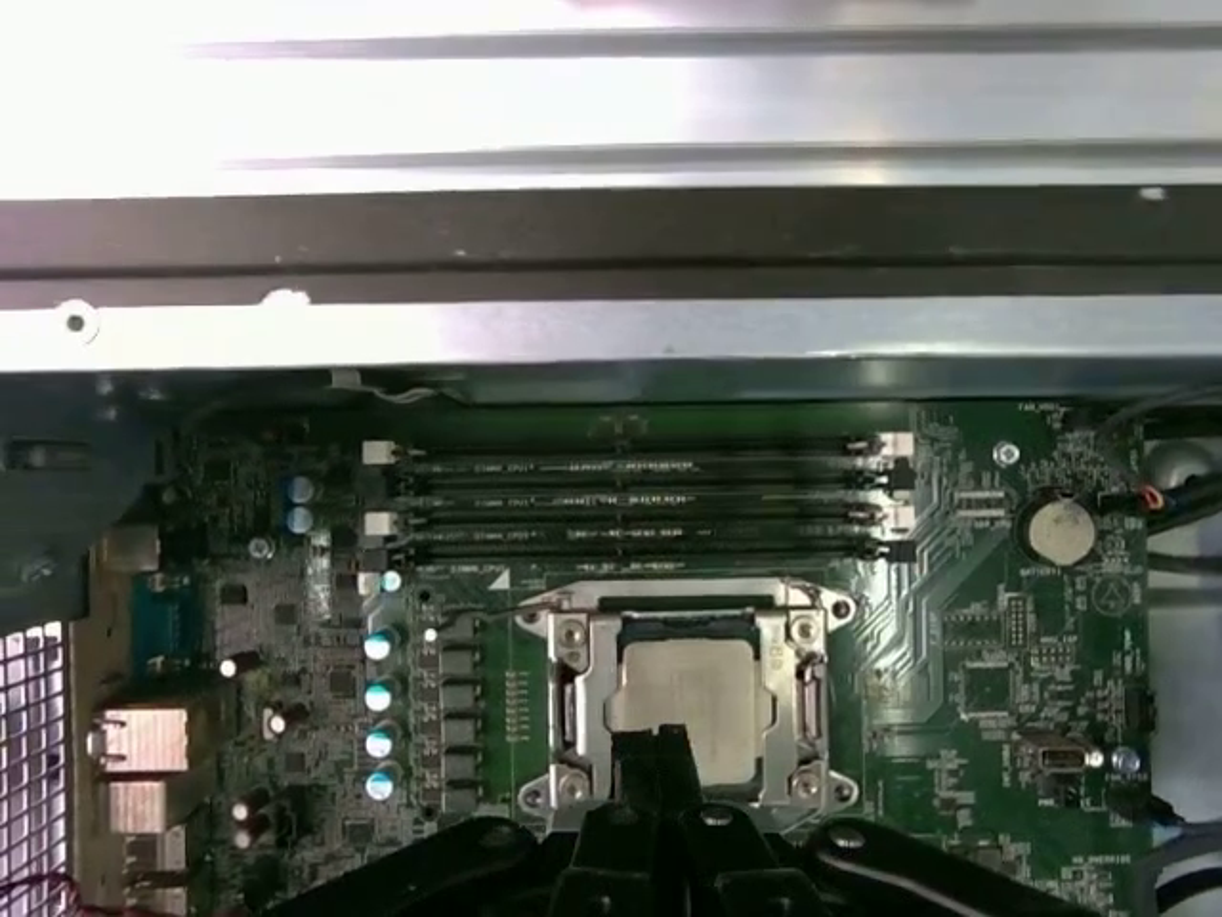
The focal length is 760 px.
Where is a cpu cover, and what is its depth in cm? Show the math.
Position in the image: (581, 679)
Endpoints: (549, 706), (828, 703)
Size in pixels = sqrt((828 - 549)**2 + (706 - 703)**2) = 279 px
Real size ~ 8.2 cm
Depth = focal length * real size / size in pixels = 760 * 8.2 / 279 = 22.3 cm
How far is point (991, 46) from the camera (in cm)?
25.5
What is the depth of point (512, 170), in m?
0.26
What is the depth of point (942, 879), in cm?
9.6
